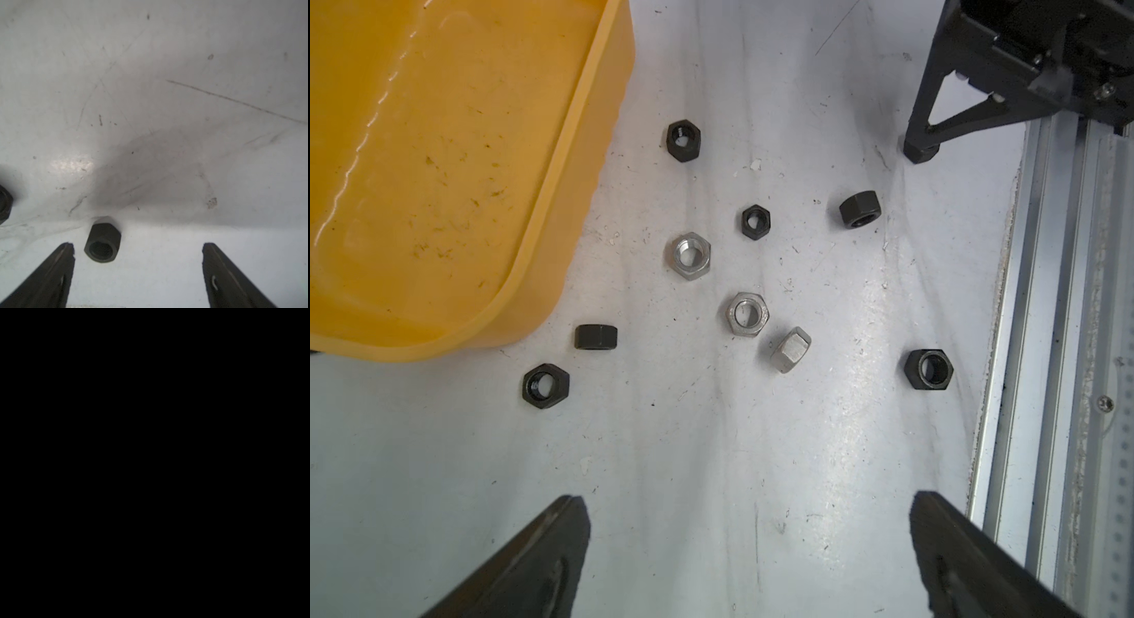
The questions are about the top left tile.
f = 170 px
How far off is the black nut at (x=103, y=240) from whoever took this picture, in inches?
4 inches.
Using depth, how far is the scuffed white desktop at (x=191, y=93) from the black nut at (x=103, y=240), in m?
0.09 meters.
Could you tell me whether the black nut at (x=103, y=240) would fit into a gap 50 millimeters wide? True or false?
True.
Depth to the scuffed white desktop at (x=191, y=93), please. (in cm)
8 centimeters.
